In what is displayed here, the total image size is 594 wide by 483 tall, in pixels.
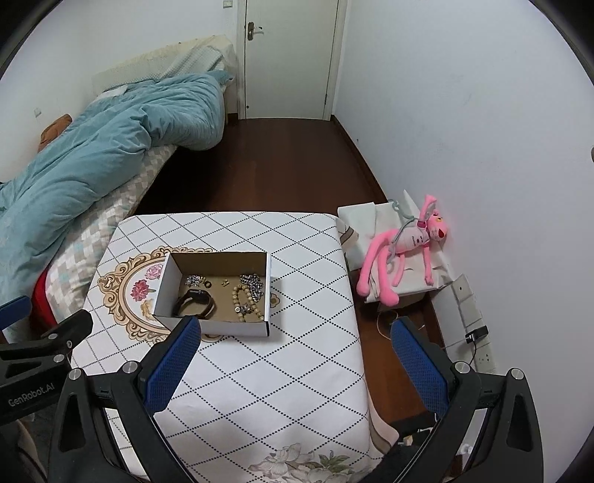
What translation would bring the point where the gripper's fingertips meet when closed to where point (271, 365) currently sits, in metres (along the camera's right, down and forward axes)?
(-0.039, 0.139, 0.196)

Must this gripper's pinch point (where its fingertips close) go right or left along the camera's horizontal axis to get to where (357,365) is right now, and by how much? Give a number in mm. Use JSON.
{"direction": "right", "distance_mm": 99}

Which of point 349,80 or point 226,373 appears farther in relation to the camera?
point 349,80

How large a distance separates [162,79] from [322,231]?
2137 millimetres

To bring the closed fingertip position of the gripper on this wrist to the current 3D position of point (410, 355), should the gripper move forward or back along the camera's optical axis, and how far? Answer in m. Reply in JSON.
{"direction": "back", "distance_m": 0.045}

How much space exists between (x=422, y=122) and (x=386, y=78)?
461 mm

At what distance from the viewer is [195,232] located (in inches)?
18.82

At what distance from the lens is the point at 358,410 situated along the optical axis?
28.4 cm

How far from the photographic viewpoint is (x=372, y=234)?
0.857 meters

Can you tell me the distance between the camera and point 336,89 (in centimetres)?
179.2

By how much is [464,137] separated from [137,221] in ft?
3.340

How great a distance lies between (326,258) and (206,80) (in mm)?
1524

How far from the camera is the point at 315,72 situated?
1639 millimetres

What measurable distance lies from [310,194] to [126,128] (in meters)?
1.021

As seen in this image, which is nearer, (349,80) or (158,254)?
(158,254)

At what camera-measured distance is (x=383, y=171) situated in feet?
3.900

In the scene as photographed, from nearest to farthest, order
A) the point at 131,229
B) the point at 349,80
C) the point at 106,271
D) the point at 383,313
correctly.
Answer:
the point at 106,271 < the point at 131,229 < the point at 383,313 < the point at 349,80

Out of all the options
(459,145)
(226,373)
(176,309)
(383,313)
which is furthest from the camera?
(383,313)

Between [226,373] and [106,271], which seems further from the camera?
[106,271]

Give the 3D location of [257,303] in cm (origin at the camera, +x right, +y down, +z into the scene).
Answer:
(-6.7, 8.8, 38.6)

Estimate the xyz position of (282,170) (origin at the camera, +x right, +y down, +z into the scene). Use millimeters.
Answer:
(-88, -538, 1432)

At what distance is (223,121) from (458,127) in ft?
4.689

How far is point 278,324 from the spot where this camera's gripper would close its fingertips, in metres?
0.256

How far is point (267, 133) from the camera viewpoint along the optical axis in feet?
5.852

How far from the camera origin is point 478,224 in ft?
1.788

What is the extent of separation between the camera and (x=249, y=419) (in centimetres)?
26.9

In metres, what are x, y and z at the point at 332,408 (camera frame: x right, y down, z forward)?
(0.055, 0.237, 0.287)
